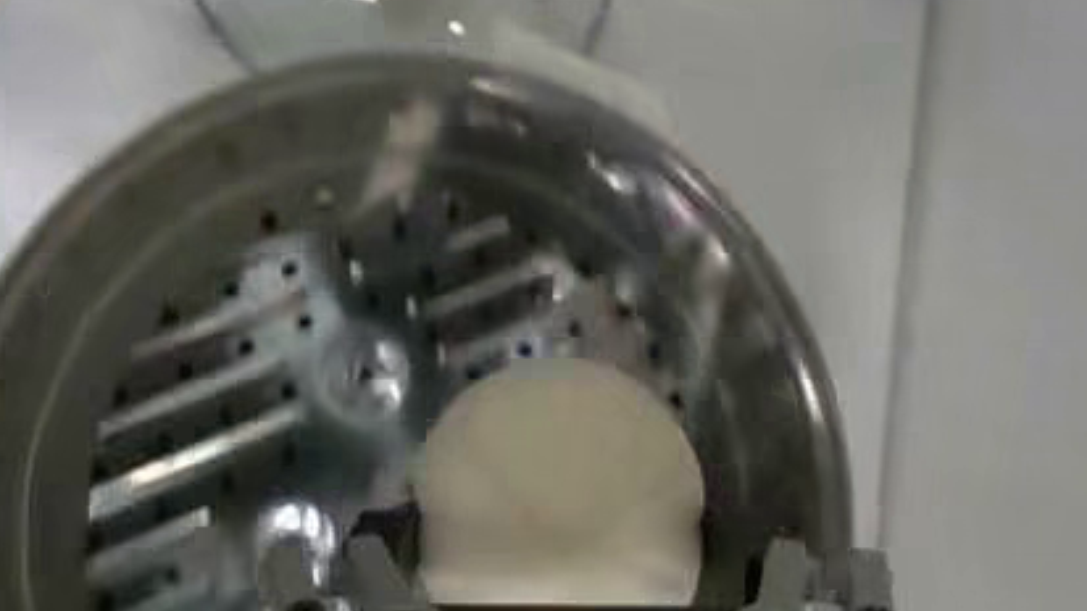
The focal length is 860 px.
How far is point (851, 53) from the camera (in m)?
0.63
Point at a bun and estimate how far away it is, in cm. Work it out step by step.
Pixel: (554, 491)
Opposite edges: (422, 481), (701, 481)
Size in pixels = 701 − 422 = 279 px
True size ≈ 7.4 cm
Depth = focal length × true size ÷ size in pixels = 860 × 7.4 ÷ 279 = 22.8 cm
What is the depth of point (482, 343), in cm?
36.0
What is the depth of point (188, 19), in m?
0.52
